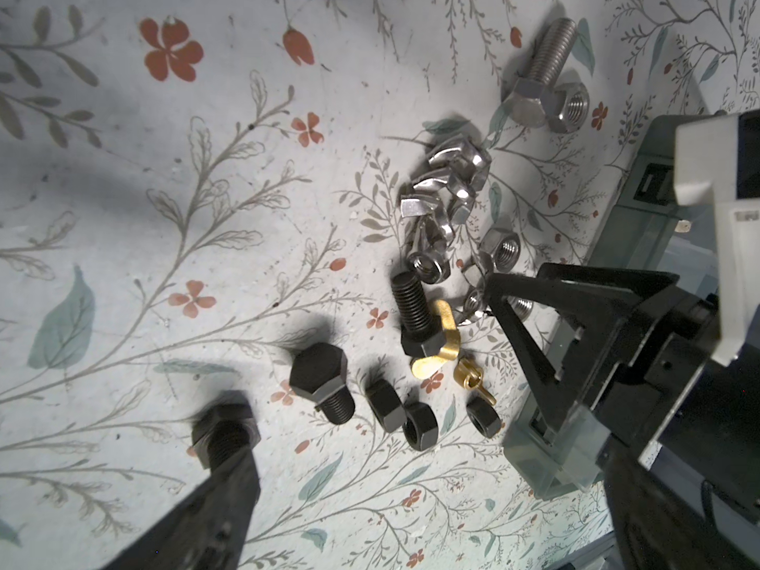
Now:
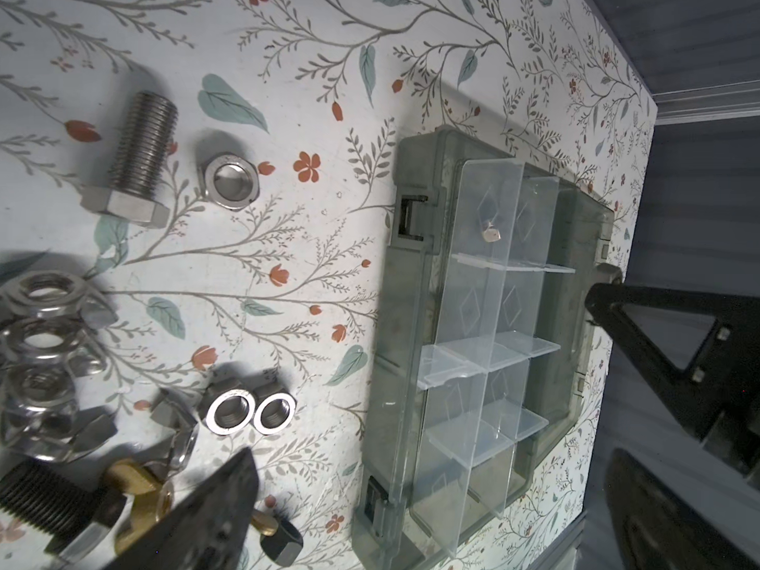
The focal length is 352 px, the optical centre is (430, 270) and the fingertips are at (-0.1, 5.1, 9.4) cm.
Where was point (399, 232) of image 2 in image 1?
[635, 194]
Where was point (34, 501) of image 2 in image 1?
[416, 301]
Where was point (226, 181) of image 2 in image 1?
[568, 107]
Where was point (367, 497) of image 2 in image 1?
[531, 415]
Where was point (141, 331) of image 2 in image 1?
[480, 205]
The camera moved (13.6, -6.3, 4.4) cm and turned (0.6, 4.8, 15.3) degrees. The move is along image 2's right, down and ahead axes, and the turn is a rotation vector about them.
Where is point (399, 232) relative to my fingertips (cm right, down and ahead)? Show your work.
Match in image 1: (635, 194)
Lens distortion: small
Without the rotation = (635, 194) rotated by (-0.6, -4.8, -15.3) degrees = (572, 155)
Disparity in x = 572 - 399 = 173 px
Pixels from centre = 572 - 430 = 142 px
Depth = (focal length · move right - pixels from centre · move ahead) / disparity = (352 · 13.6 - 142 · 4.4) / 173 = (4787.2 - 624.8) / 173 = 4162.4 / 173 = 24.1 cm
Right of the camera ≈ -2.1 cm
Down from the camera ≈ -2.4 cm
Offset = (right, down, depth) - fingertips = (-2.1, -2.4, 24.1) - (-0.1, 5.1, 9.4) = (-2.0, -7.5, 14.7) cm
Between the fingers? no
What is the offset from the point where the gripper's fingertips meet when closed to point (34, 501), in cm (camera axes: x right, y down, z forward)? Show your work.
Match in image 1: (416, 301)
Lens distortion: small
Without the rotation = (416, 301) rotated by (-0.6, -4.8, -15.3) degrees = (396, 311)
Disparity in x = 396 - 34 = 362 px
Pixels from centre = 396 - 430 = -34 px
Depth = (focal length · move right - pixels from centre · move ahead) / disparity = (352 · 13.6 - (-34) · 4.4) / 362 = (4787.2 - (-149.6)) / 362 = 4936.8 / 362 = 13.6 cm
Right of the camera ≈ -15.4 cm
Down from the camera ≈ 8.4 cm
Offset = (right, down, depth) - fingertips = (-15.4, 8.4, 13.6) - (-0.1, 5.1, 9.4) = (-15.3, 3.3, 4.2) cm
Between the fingers? no
